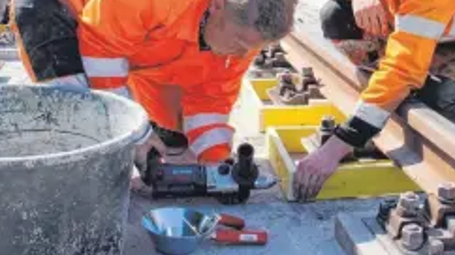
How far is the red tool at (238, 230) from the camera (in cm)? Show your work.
Edges: (213, 227), (268, 240)
Real span across the view ≈ 19.2 cm
Span in pixels = sqrt((268 - 213)^2 + (240 - 227)^2) = 57 px
Focal length ≈ 780 px
Depth = focal length * real span / span in pixels = 780 * 19.2 / 57 = 262.7 cm
